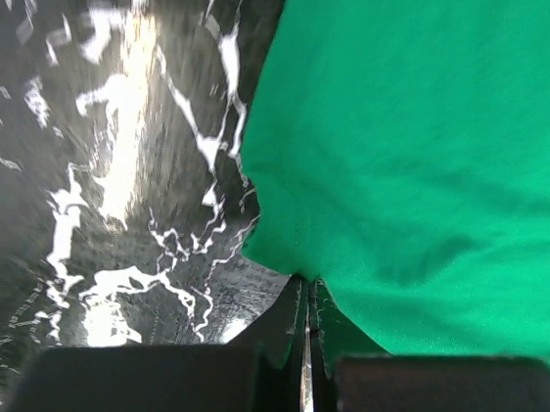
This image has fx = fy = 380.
(1) Should the end effector go left or right so it's aligned with the green cloth at (434, 152)?
Solution: right
(2) Approach-axis distance from fingertips to the green cloth at (434, 152), please. Use centimeters. Roughly is fine. Just the number.
Solution: 5
